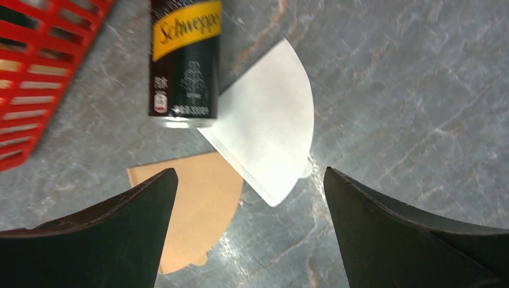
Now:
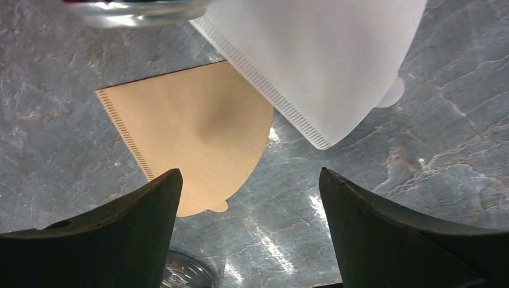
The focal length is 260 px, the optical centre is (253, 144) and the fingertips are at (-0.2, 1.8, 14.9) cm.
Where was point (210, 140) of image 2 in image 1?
[201, 202]
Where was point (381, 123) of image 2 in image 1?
[304, 187]
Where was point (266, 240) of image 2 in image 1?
out of view
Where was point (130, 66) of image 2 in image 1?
[157, 153]
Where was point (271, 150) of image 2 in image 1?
[240, 208]
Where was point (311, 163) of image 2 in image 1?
[266, 217]
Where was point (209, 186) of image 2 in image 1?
[195, 240]
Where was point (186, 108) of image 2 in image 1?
[188, 179]
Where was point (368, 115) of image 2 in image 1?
[297, 182]
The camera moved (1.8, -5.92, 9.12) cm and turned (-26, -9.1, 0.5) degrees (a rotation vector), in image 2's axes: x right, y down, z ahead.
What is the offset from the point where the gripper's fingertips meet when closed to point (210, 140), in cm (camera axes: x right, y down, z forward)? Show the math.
In image 1: (201, 202)
Lens distortion: small
Without the rotation = (201, 202) rotated by (26, 9.1, -0.5) degrees = (244, 82)
Disparity in y = 82 - 140 = -58 px
Pixels from centre = 82 - 144 = -62 px
Depth = (focal length · move down - pixels from centre · move ahead) / disparity = (260 · (-5.92) - (-62) · 9.12) / (-58) = (-1539.2 - (-565.44)) / (-58) = -973.76 / (-58) = 16.8 cm
Right of the camera = (x - centre x) · depth / focal length = (210 - 253) · 16.8 / 260 = -2.8 cm
Down from the camera = (y - centre y) · depth / focal length = (140 - 144) · 16.8 / 260 = -0.3 cm
From the fingertips = (right, down, depth) - fingertips = (-2.8, -0.3, 16.8) - (-0.2, 1.8, 14.9) = (-2.6, -2.1, 1.9) cm
Between the fingers? no
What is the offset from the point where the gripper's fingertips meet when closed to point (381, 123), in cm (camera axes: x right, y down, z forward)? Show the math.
In image 1: (304, 187)
Lens distortion: small
Without the rotation = (304, 187) rotated by (26, 9.1, -0.5) degrees = (352, 65)
Disparity in y = 65 - 123 = -58 px
Pixels from centre = 65 - 144 = -79 px
Depth = (focal length · move down - pixels from centre · move ahead) / disparity = (260 · (-5.92) - (-79) · 9.12) / (-58) = (-1539.2 - (-720.48)) / (-58) = -818.72 / (-58) = 14.1 cm
Right of the camera = (x - centre x) · depth / focal length = (381 - 253) · 14.1 / 260 = 6.9 cm
Down from the camera = (y - centre y) · depth / focal length = (123 - 144) · 14.1 / 260 = -1.1 cm
From the fingertips = (right, down, depth) - fingertips = (6.9, -1.1, 14.1) - (-0.2, 1.8, 14.9) = (7.1, -2.9, -0.8) cm
Between the fingers? no
